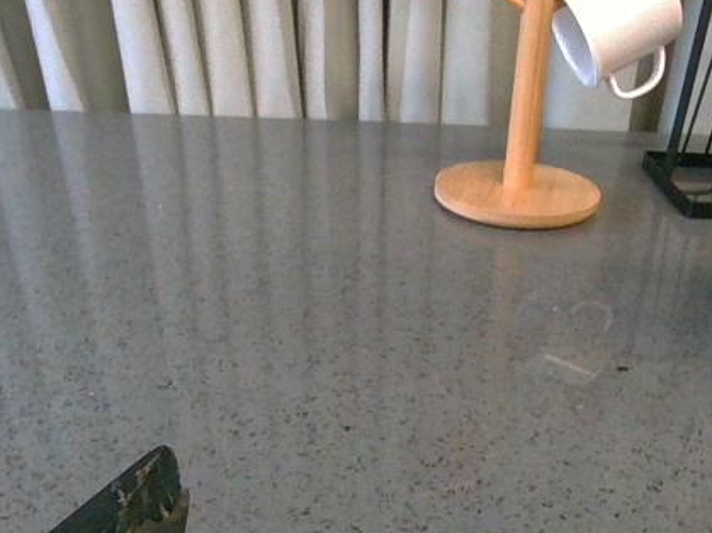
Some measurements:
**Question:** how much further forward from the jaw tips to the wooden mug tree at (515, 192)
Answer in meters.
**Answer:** I'd say 0.411 m.

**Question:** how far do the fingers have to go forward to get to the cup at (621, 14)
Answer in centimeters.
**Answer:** Still 39.7 cm.

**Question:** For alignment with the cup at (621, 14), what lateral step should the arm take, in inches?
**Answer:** 5.5 in to the right, roughly.

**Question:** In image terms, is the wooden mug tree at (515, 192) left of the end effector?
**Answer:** no

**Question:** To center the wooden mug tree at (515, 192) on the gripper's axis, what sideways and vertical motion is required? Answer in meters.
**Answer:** It's 0.084 m to the right and 0.107 m down in the gripper's frame.

